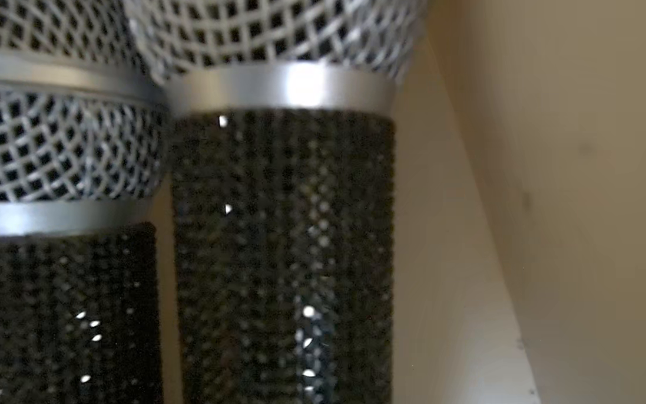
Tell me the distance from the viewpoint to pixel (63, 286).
7.1 centimeters.
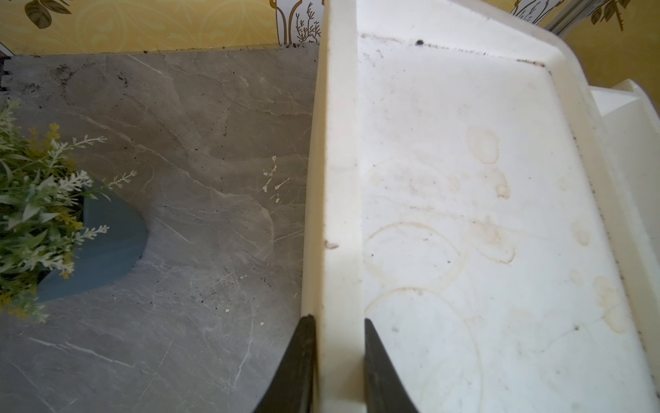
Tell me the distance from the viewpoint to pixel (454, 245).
12.2 centimeters.
